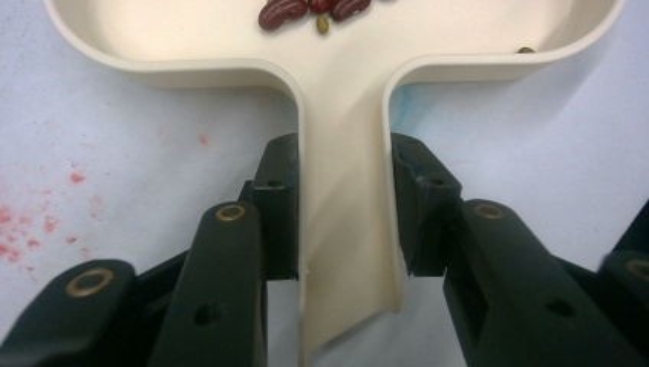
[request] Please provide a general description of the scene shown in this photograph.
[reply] A dark two-jawed gripper holds the narrow, channel-shaped section of a cream-coloured tray or scoop above a whitish surface. Several dark red beans and a few small greenish ones lie in the wider part at the top. Reddish marks are visible on the surface to the left.
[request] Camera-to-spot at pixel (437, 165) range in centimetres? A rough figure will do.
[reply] 8 cm
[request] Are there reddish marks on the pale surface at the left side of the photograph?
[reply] Yes, there are reddish marks on the surface at the left.
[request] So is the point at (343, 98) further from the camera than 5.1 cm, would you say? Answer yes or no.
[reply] Yes
